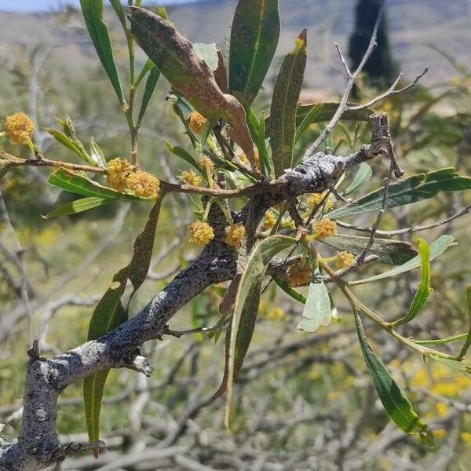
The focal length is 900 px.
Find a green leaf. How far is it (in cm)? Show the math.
Pixel: (116, 314)
Opposite edges: (90, 439), (161, 198)
Span in pixels = √((161 − 90)² + (439 − 198)²) = 251 px
Real span ≈ 10.3 cm
Depth = focal length × real span ÷ span in pixels = 900 × 10.3 ÷ 251 = 36.9 cm
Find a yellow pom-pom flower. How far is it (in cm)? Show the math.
Pixel: (118, 173)
Opposite edges: (118, 190), (119, 158)
Span in pixels = √((119 − 118)² + (190 − 158)²) = 32 px
Real span ≈ 1.2 cm
Depth = focal length × real span ÷ span in pixels = 900 × 1.2 ÷ 32 = 33.8 cm
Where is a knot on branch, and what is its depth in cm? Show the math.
Pixel: (313, 174)
Opposite edges: (285, 188), (344, 160)
Span in pixels = √((344 − 285)² + (188 − 160)²) = 65 px
Real span ≈ 2.4 cm
Depth = focal length × real span ÷ span in pixels = 900 × 2.4 ÷ 65 = 33.2 cm
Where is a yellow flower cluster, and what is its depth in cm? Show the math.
Pixel: (131, 179)
Opposite edges: (107, 169), (157, 191)
Span in pixels = √((157 − 107)² + (191 − 169)²) = 55 px
Real span ≈ 2.0 cm
Depth = focal length × real span ÷ span in pixels = 900 × 2.0 ÷ 55 = 32.7 cm
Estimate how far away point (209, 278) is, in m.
0.346
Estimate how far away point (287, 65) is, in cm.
33.5
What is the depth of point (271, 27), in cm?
34.3
